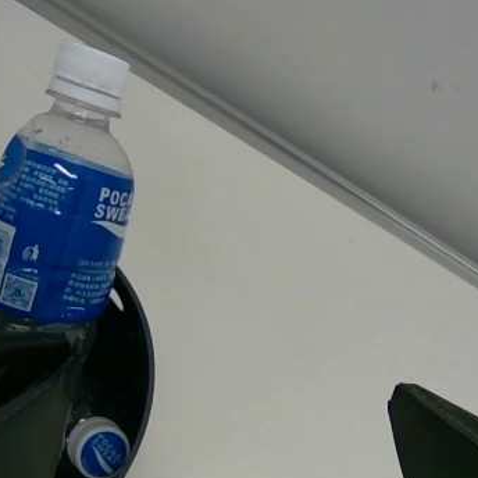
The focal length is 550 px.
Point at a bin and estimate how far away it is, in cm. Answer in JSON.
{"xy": [136, 352], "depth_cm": 28.7}
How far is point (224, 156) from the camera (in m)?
0.62
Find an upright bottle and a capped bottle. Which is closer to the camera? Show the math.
Upright bottle: pixel (53, 241), depth ≈ 22.3 cm
Capped bottle: pixel (99, 449), depth ≈ 28.5 cm
Comparison: 22.3 < 28.5
Closer: upright bottle
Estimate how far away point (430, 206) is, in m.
0.63
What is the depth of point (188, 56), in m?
0.66
